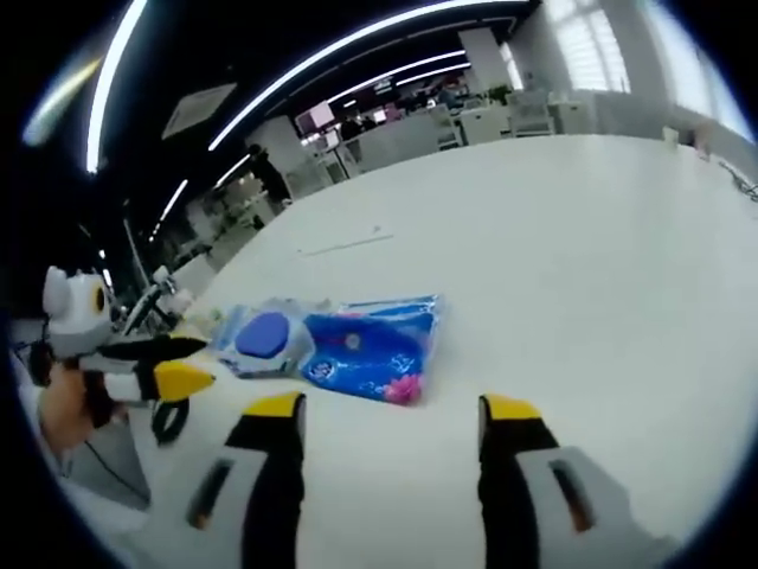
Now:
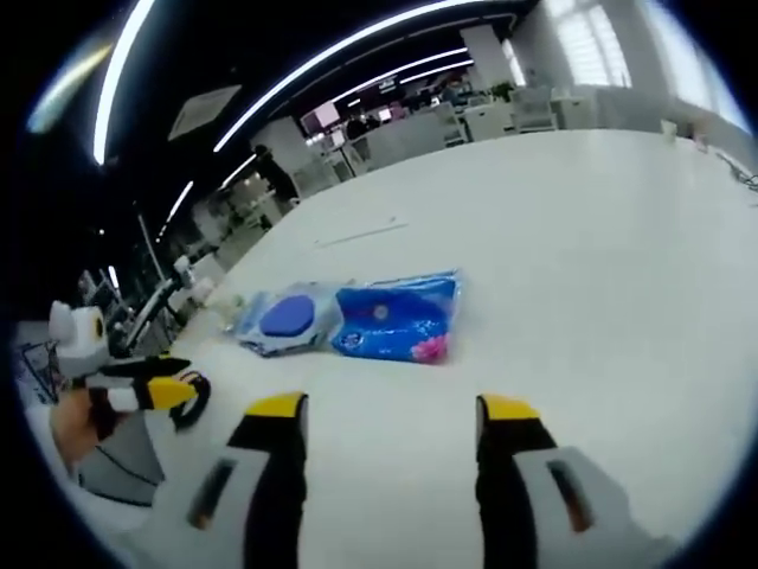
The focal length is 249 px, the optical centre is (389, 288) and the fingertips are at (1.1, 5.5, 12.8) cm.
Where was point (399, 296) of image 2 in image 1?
[372, 326]
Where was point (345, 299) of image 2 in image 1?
[314, 326]
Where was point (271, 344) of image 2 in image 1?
[246, 365]
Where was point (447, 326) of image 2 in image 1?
[421, 364]
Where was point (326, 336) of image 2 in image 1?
[296, 364]
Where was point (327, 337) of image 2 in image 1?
[297, 365]
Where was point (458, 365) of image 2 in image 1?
[434, 405]
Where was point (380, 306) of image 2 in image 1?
[352, 335]
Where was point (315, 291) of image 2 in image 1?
[290, 309]
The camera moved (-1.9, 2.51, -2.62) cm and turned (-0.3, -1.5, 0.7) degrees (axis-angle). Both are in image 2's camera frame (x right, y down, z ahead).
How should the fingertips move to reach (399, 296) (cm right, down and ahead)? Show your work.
Match in image 1: (372, 326)
Lens distortion: small
With the camera's turn undone = (372, 326) rotated by (0.3, 1.5, -0.7) degrees = (379, 325)
Shift in y = 325 - 296 = 29 px
Pixels from centre = 325 - 288 = 37 px
Depth = (focal length * move down - pixels from centre * move ahead) / shift = (249 * 2.51 - 37 * (-2.62)) / 29 = (624.99 - (-96.94)) / 29 = 721.93 / 29 = 24.9 cm
Right of the camera = (x - centre x) * depth / focal length = (399 - 389) * 24.9 / 249 = 1.0 cm
Down from the camera = (y - centre y) * depth / focal length = (296 - 288) * 24.9 / 249 = 0.8 cm
From the fingertips = (right, down, depth) - fingertips = (1.0, 0.8, 24.9) - (1.1, 5.5, 12.8) = (-0.1, -4.7, 12.1) cm
Would the fingertips close on that exact spot? no
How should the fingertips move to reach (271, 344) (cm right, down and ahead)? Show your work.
Match in image 1: (246, 365)
Lens distortion: too large to triangulate
Depth by eye: about 31.5 cm
Right of the camera: about -16.6 cm
Down from the camera: about 7.8 cm
From the fingertips = (right, down, depth) - fingertips = (-16.6, 7.8, 31.5) - (1.1, 5.5, 12.8) = (-17.7, 2.3, 18.7) cm
Would the fingertips close on that exact spot? no
